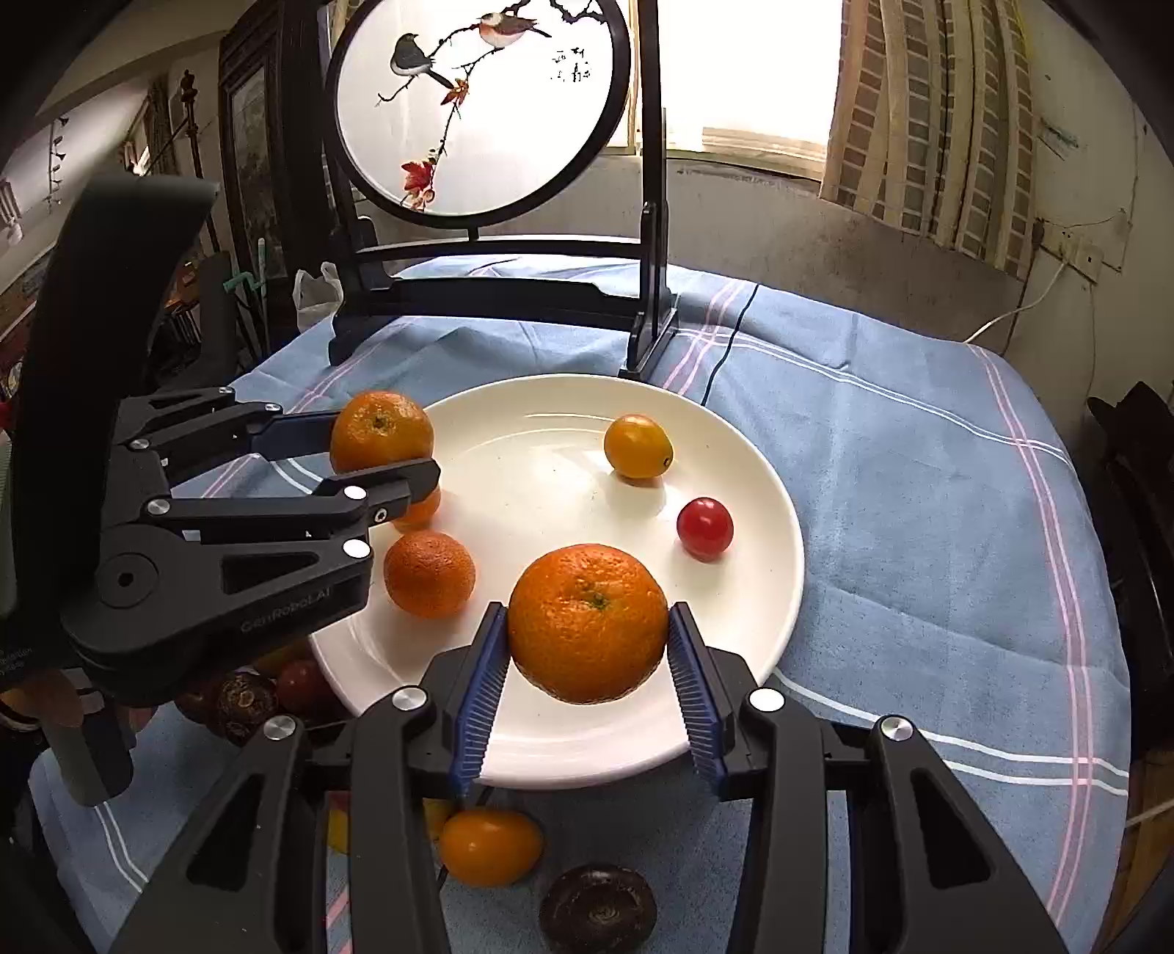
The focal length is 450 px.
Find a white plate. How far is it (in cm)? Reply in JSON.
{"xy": [527, 481], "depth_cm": 27.7}
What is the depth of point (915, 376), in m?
0.37
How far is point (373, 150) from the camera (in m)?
0.30
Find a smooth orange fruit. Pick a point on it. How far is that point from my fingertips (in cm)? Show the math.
Where the fingertips would meet: at (593, 624), depth ≈ 12.9 cm
Smooth orange fruit: at (588, 614), depth ≈ 10.7 cm
Ahead = object depth - fingertip depth = 10.7 - 12.9 = -2.2 cm
Right of the fingertips ≈ -0.1 cm
Down from the fingertips ≈ -0.9 cm
Distance = sqrt(ahead^2 + right^2 + down^2) = sqrt((-2.2)^2 + (-0.1)^2 + (-0.9)^2) = 2.4 cm
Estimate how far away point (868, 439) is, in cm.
30.2
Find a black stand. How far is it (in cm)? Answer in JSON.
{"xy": [376, 299], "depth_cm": 44.8}
